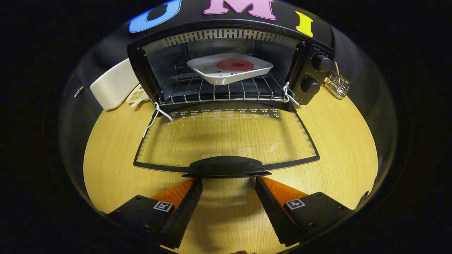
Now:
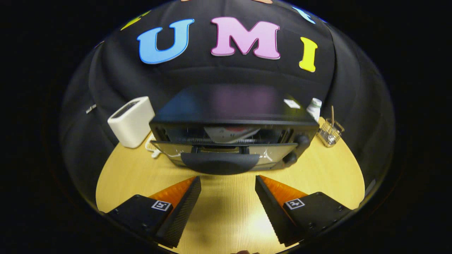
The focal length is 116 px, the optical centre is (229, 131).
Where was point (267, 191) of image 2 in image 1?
on the gripper
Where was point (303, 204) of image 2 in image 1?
on the gripper
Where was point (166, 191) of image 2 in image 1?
on the gripper
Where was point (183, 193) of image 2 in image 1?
on the gripper
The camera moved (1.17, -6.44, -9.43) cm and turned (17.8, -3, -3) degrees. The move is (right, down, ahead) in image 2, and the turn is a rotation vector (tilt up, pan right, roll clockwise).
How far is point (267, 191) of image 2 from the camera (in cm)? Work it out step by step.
Match in image 1: it moves with the camera, so can't triangulate
Depth by eye ≈ 10.1 cm
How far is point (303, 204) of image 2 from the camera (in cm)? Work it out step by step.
Match in image 1: it moves with the camera, so can't triangulate
Depth by eye ≈ 5.7 cm
